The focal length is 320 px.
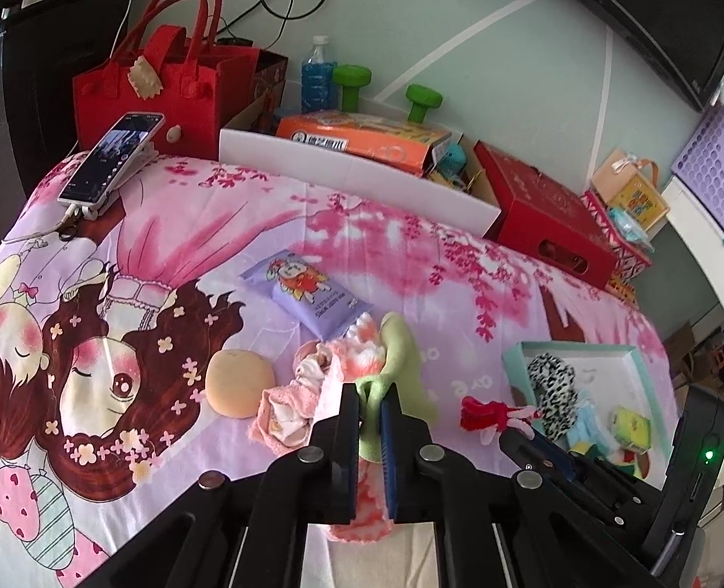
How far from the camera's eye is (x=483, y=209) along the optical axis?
42.0 cm

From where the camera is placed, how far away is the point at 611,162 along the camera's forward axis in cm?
56.4

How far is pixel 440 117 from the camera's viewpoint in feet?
1.976

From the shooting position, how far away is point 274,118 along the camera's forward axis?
0.535 meters

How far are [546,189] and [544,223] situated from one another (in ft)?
0.491

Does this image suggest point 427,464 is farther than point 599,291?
No

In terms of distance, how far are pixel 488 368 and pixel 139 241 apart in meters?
0.362

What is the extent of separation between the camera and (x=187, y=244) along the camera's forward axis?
26.7 cm

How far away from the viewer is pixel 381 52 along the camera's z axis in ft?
1.647

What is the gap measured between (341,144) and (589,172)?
2.199 feet

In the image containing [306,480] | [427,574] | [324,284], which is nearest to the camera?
[306,480]

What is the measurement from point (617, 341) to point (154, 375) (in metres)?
0.603

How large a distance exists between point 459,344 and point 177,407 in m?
0.249

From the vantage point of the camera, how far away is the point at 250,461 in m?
0.177

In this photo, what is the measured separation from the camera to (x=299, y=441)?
18.7 centimetres

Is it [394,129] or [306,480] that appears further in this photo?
[394,129]

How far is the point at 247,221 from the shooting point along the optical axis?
307 millimetres

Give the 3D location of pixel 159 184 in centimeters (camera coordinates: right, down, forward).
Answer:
(-23.8, -13.2, 30.4)

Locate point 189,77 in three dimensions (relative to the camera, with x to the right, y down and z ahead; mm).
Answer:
(-228, -291, 303)

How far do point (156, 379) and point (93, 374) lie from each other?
57 mm

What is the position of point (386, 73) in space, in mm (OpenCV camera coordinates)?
(49, -454, 537)

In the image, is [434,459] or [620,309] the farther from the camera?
[620,309]

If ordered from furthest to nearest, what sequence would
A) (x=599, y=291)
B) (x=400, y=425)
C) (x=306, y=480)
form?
(x=599, y=291)
(x=400, y=425)
(x=306, y=480)
